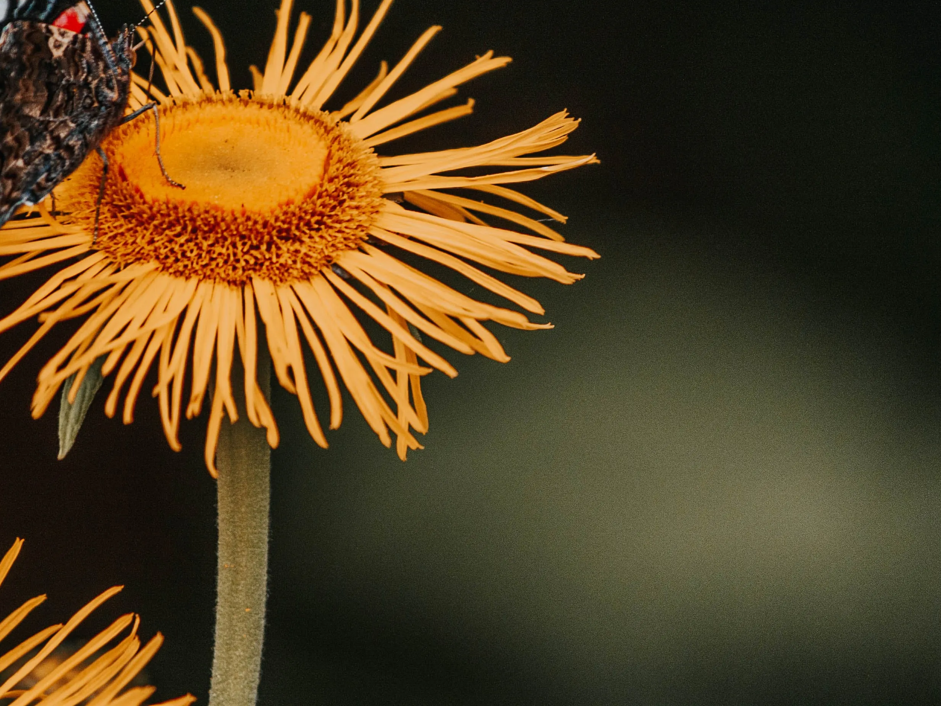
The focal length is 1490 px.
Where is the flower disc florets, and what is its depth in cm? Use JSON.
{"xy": [228, 192], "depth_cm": 14.4}
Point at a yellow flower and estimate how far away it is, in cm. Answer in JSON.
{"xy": [255, 233], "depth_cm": 14.2}
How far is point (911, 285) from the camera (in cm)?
19.4
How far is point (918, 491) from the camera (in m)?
0.185
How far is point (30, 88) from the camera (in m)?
0.140
